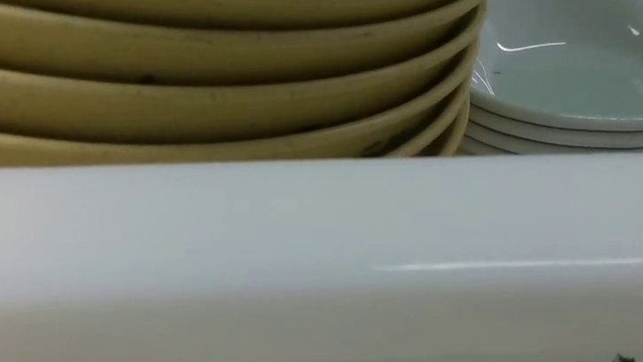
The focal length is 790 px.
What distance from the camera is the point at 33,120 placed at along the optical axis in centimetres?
17.5

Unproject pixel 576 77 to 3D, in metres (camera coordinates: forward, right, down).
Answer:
(0.363, 0.114, -0.046)

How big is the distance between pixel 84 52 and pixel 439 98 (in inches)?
3.84

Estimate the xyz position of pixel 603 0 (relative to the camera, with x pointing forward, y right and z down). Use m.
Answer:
(0.386, 0.133, -0.085)

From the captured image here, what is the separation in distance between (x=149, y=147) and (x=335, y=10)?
5.3 centimetres

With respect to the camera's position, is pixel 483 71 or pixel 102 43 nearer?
pixel 102 43

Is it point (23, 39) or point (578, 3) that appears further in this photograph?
point (578, 3)

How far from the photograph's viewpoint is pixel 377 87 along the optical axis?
20.2 centimetres

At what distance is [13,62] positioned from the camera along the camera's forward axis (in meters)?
0.171

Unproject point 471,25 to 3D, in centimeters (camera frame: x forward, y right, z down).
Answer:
(22.5, 4.1, -4.3)

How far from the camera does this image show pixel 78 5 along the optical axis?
168 millimetres

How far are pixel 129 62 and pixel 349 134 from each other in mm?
58

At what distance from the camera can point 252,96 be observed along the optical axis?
7.30 inches

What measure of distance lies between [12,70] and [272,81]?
0.058m

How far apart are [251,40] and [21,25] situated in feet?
0.159

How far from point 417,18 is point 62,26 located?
85 millimetres

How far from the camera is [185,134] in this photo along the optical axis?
0.610 ft

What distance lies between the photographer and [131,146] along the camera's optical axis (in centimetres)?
17.8

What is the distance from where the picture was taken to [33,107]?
17.3 cm

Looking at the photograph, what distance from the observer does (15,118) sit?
17.5 cm
